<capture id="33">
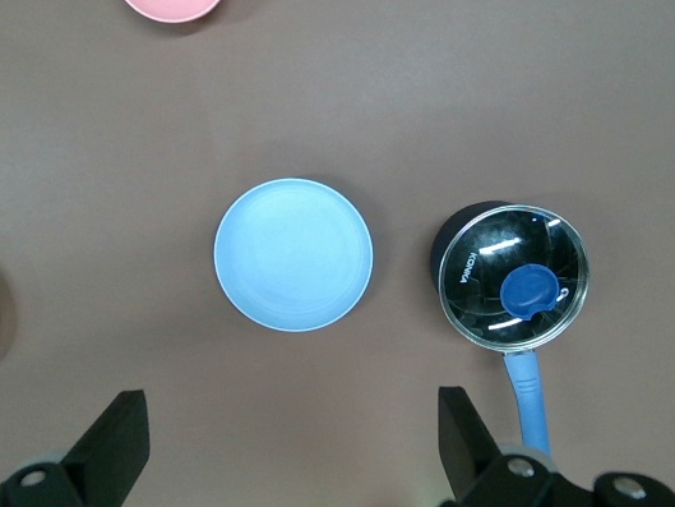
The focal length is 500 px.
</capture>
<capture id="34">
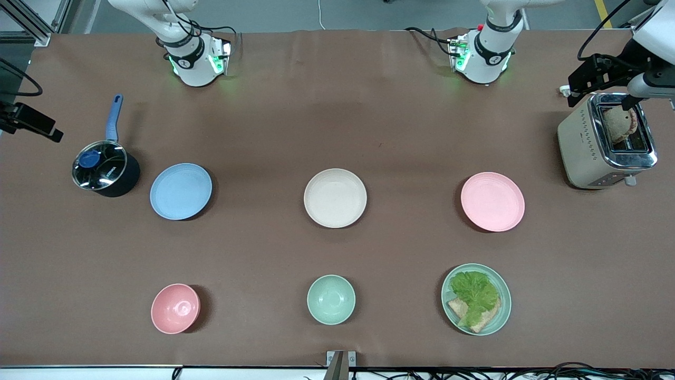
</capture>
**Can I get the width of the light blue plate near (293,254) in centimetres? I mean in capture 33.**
~20.1 centimeters

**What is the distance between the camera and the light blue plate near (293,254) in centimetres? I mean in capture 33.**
~64.2 centimeters

